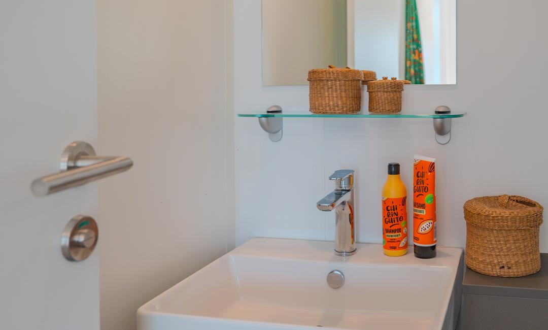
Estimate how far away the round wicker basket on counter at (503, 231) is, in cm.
109.5
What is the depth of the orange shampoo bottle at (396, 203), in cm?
126.0
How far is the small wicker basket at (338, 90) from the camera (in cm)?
124.6
